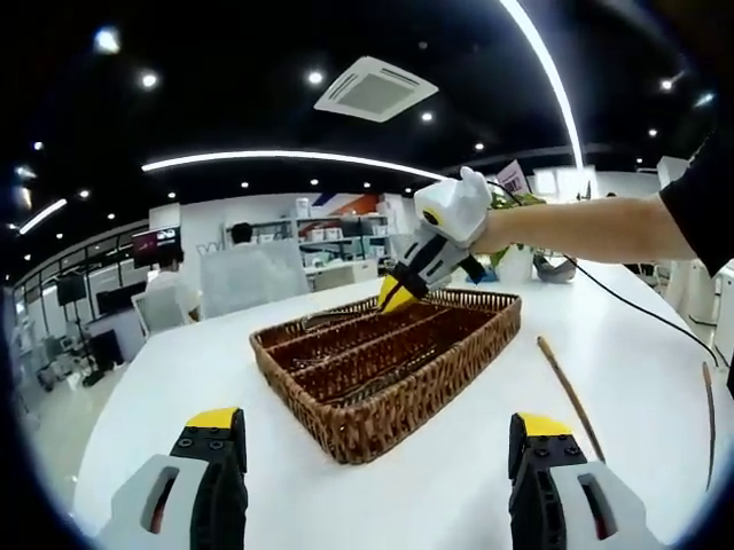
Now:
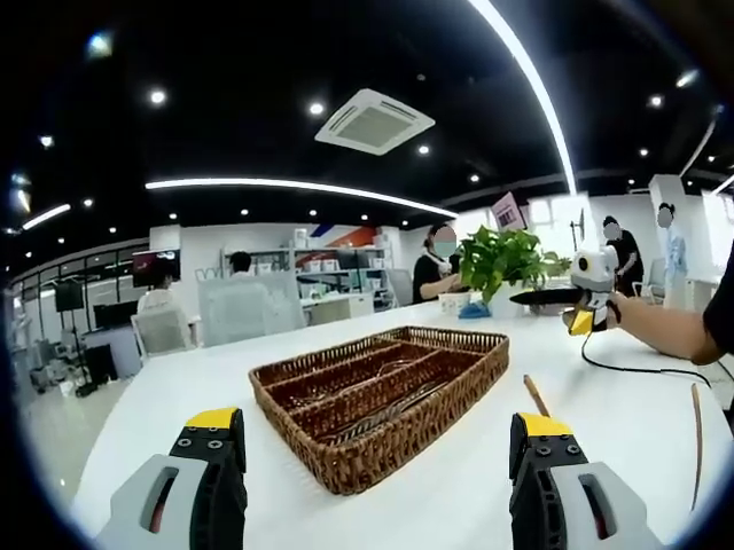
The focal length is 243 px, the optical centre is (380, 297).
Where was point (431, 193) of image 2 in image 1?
[435, 160]
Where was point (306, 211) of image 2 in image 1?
[308, 180]
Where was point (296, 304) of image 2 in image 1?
[299, 272]
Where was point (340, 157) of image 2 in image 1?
[340, 125]
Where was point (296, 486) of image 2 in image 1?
[299, 456]
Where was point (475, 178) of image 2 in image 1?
[480, 146]
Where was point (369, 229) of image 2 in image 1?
[372, 197]
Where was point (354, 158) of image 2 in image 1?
[355, 126]
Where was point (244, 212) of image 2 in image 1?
[244, 185]
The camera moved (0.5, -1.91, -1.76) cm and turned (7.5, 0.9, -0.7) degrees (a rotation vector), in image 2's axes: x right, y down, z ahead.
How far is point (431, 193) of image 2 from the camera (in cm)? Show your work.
Match in image 1: (435, 160)
Lens distortion: too large to triangulate
Depth: about 467.3 cm
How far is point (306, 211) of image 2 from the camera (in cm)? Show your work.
Match in image 1: (308, 180)
Lens distortion: too large to triangulate
Depth: about 512.6 cm
